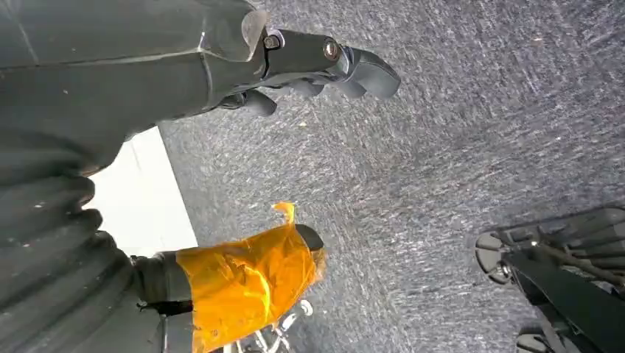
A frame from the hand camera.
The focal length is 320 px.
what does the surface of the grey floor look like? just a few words speckled, with a rough woven look
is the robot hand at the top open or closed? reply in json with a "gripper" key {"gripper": "open"}
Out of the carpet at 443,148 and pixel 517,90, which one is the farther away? carpet at 443,148
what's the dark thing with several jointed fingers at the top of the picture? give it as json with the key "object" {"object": "robot hand"}
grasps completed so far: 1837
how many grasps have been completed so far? 1837 grasps have been completed so far.
